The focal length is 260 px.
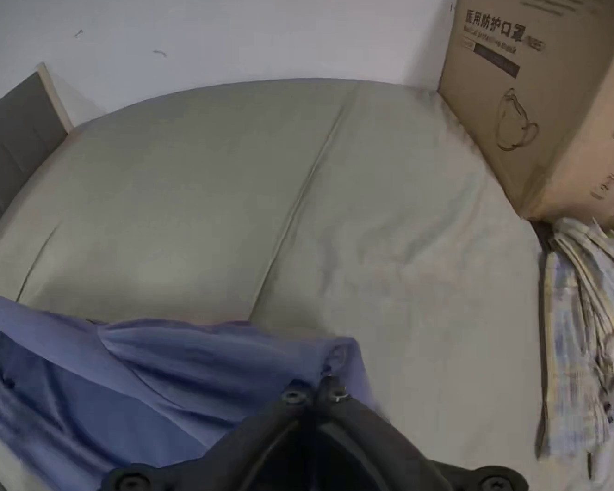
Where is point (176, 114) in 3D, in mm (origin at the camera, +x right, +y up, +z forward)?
(-365, 373, 628)

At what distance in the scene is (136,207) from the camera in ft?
1.29

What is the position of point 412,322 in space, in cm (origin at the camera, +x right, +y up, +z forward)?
(11.5, -8.3, 26.5)

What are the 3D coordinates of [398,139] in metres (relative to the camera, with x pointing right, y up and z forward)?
(0.182, 0.217, 0.487)

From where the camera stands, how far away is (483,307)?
0.27 metres

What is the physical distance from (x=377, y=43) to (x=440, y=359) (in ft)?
2.76

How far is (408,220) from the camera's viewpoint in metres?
0.35

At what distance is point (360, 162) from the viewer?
435 mm

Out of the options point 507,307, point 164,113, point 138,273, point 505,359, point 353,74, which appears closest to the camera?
point 505,359

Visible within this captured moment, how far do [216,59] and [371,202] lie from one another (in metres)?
0.74

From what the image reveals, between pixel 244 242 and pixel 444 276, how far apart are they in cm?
26.0

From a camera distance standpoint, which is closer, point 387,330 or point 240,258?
point 387,330

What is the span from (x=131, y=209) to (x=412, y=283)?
1.500 ft

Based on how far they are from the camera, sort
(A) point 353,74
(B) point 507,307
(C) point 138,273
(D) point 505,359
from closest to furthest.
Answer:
(D) point 505,359
(B) point 507,307
(C) point 138,273
(A) point 353,74

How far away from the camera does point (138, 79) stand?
71.8cm

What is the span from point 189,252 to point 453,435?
380mm

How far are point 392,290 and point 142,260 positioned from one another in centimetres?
33.4

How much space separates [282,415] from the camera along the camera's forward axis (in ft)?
0.24

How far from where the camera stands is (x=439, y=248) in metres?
0.32

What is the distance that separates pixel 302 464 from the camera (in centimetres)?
7.1

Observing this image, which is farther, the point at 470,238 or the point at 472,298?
the point at 470,238

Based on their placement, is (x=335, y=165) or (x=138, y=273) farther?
(x=335, y=165)

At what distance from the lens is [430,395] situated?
0.22 metres
